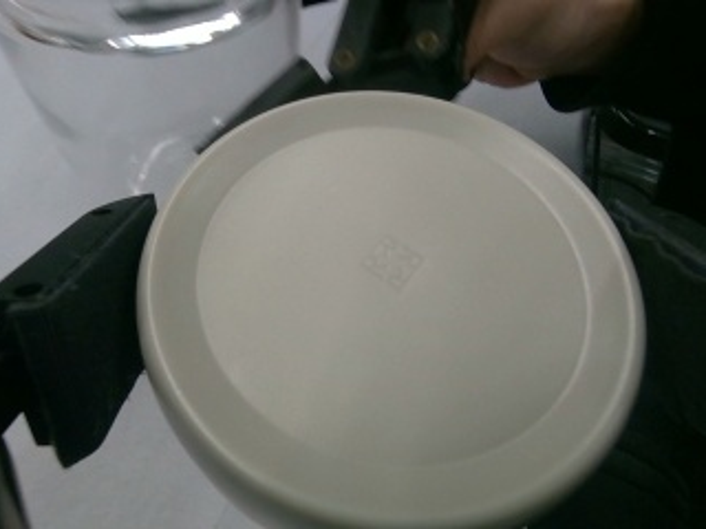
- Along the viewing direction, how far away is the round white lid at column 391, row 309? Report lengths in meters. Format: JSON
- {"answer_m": 0.076}
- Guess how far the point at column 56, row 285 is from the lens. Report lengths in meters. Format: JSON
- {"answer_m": 0.064}
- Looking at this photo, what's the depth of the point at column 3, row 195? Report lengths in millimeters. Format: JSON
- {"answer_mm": 243}
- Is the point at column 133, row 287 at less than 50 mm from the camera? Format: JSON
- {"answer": false}
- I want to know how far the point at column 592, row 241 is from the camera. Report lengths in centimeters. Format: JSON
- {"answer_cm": 8.2}
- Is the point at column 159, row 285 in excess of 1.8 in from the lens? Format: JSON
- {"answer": true}
